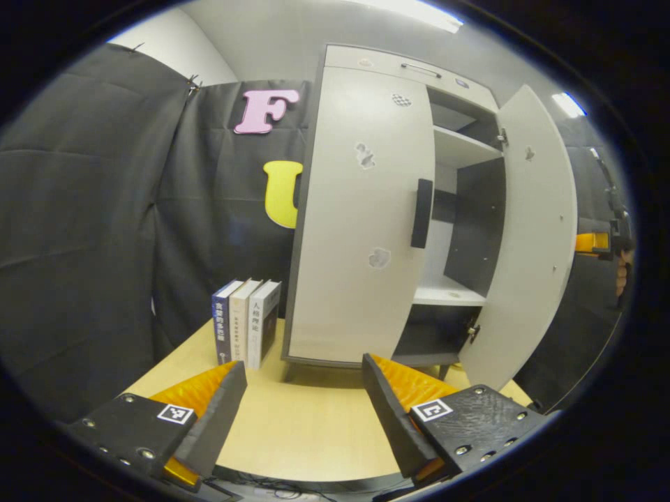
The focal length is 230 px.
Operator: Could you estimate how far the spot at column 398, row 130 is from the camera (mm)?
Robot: Close to 405 mm.
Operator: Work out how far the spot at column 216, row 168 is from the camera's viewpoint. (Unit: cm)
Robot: The depth is 84.1 cm.
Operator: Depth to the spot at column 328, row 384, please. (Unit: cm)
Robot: Close to 58.8 cm.
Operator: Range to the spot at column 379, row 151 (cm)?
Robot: About 41.2 cm.
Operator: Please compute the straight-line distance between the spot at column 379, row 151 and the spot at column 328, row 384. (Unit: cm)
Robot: Just about 73.4 cm.
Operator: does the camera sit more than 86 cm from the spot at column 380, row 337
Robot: No
